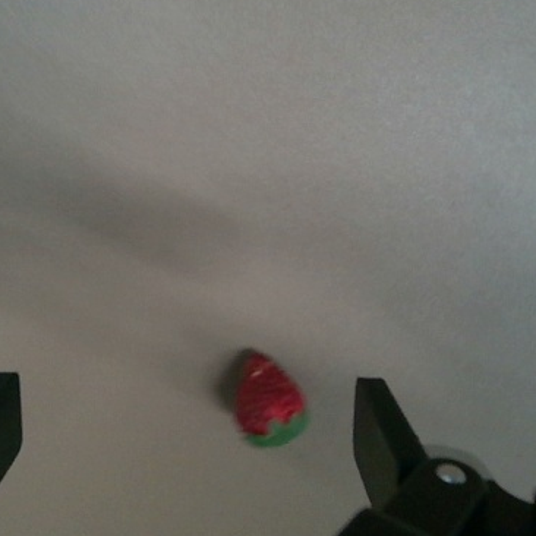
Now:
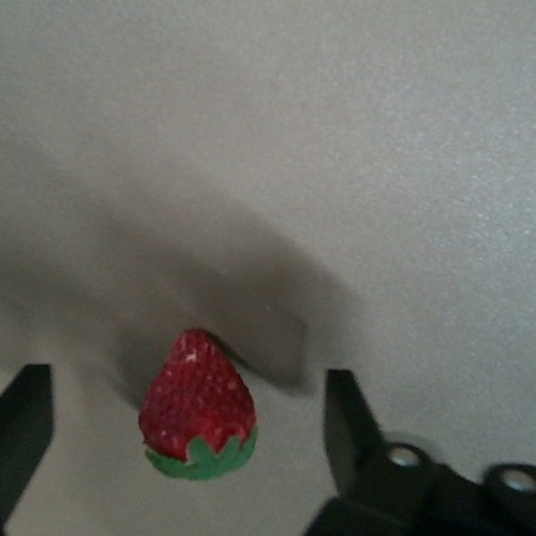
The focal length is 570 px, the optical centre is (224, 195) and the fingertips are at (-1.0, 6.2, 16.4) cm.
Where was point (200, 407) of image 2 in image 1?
[270, 401]
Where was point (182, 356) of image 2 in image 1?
[252, 373]
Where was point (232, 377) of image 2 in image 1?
[285, 379]
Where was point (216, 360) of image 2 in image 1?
[273, 371]
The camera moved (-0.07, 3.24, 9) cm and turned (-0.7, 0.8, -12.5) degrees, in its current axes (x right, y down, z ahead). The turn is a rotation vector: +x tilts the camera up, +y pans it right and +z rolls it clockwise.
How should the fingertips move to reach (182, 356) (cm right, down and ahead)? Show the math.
Match in image 1: (252, 373)
Lens distortion: too large to triangulate
Depth by eye ≈ 14.7 cm
Right of the camera = (x - centre x) × depth / focal length = (182 - 224) × 14.7 / 570 = -1.1 cm
Down from the camera = (y - centre y) × depth / focal length = (356 - 195) × 14.7 / 570 = 4.2 cm
Offset = (right, down, depth) - fingertips = (-1.1, 4.2, 14.7) - (-1.0, 6.2, 16.4) = (-0.1, -2.0, -1.7) cm
Would the fingertips close on that exact spot? no
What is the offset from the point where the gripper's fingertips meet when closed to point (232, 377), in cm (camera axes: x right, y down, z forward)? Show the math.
Match in image 1: (285, 379)
Lens distortion: small
Without the rotation = (285, 379) rotated by (0.7, -0.8, 12.5) degrees = (237, 379)
Shift in x = 237 - 232 = 5 px, too small to triangulate
Depth by eye ≈ 14.5 cm
Right of the camera = (x - centre x) × depth / focal length = (232 - 224) × 14.5 / 570 = 0.2 cm
Down from the camera = (y - centre y) × depth / focal length = (377 - 195) × 14.5 / 570 = 4.6 cm
Offset = (right, down, depth) - fingertips = (0.2, 4.6, 14.5) - (-1.0, 6.2, 16.4) = (1.2, -1.6, -1.9) cm
Would the fingertips close on that exact spot? maybe
